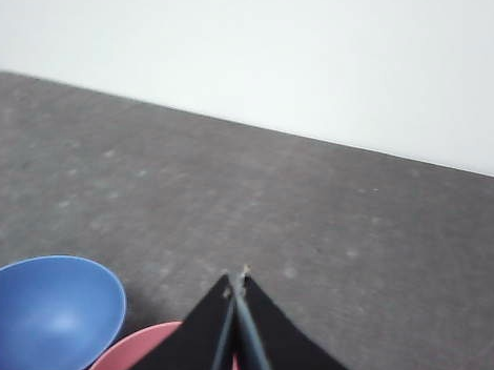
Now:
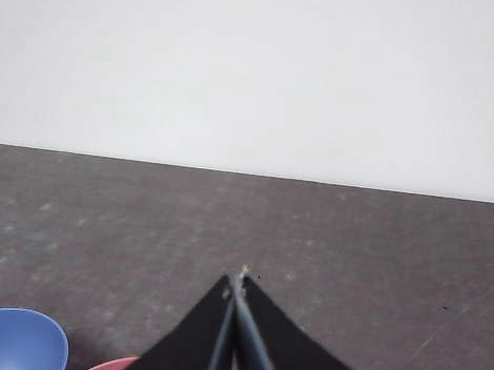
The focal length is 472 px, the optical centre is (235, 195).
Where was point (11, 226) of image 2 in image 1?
[74, 170]
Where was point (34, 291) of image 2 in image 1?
[93, 239]
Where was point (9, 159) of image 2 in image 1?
[76, 101]
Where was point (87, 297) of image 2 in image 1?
[144, 251]
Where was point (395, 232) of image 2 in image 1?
[471, 218]
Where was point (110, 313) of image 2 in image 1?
[166, 270]
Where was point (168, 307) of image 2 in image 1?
[223, 271]
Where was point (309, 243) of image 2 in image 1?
[375, 220]
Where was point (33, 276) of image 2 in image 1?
[93, 224]
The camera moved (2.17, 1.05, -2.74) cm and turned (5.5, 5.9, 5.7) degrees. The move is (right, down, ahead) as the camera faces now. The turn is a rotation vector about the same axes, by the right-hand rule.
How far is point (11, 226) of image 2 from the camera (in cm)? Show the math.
Match in image 1: (74, 170)
Lens distortion: small
With the camera's turn undone = (74, 170) rotated by (-5.5, -5.9, -5.7) degrees = (18, 235)
Shift in y = 235 - 226 = 9 px, too small to triangulate
Depth ≈ 70.5 cm
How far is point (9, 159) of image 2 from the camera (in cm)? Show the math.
Match in image 1: (76, 101)
Lens distortion: small
With the camera's turn undone = (76, 101) rotated by (-5.5, -5.9, -5.7) degrees = (16, 163)
Shift in x = 16 - 9 = 7 px, too small to triangulate
Depth ≈ 90.3 cm
